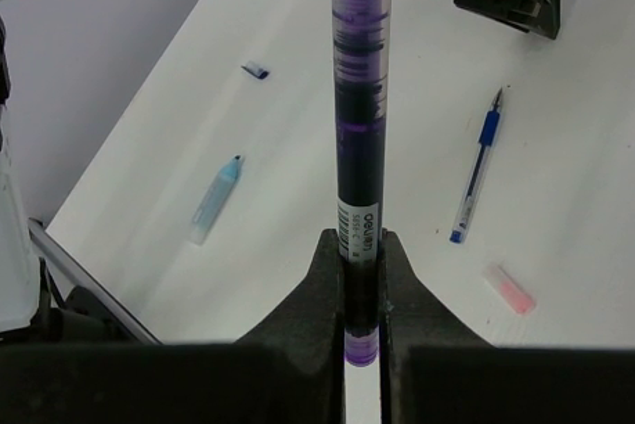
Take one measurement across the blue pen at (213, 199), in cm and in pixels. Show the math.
True size ≈ 10.1 cm
Edge pixels: (192, 240), (238, 155)
Size in the image = √((238 - 192)² + (240 - 155)²) = 97 px
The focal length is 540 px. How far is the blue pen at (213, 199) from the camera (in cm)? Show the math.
Depth = focal length · true size / size in the image = 540 · 10.1 / 97 = 56.2 cm
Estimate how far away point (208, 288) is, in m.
0.53
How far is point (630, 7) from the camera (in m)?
0.43
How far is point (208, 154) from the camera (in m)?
0.62
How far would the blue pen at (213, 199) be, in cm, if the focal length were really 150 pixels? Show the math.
Depth = focal length · true size / size in the image = 150 · 10.1 / 97 = 15.6 cm
